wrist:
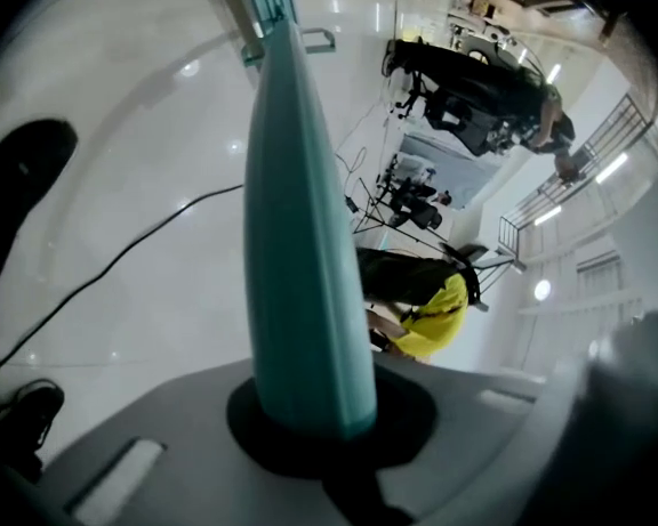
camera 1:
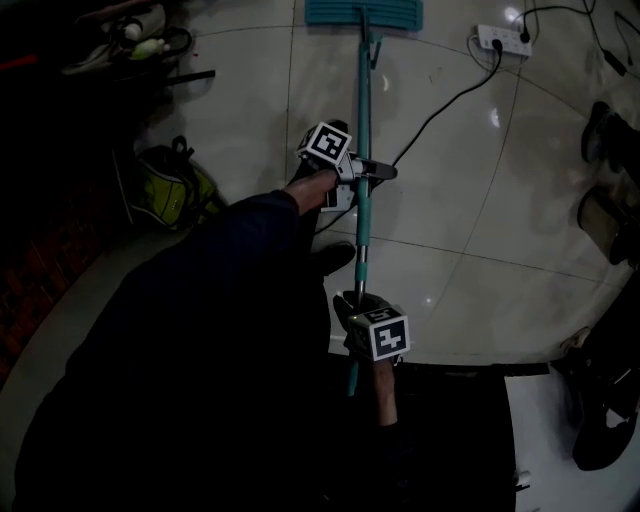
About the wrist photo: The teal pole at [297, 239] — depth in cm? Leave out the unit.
6.1
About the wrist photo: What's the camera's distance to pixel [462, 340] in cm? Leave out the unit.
275.5
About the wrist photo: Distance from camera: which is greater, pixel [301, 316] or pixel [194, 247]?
pixel [194, 247]
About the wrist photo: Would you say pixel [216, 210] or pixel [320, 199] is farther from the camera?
pixel [216, 210]
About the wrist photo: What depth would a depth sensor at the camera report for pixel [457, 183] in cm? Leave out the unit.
269.1
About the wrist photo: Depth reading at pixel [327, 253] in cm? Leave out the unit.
6.2
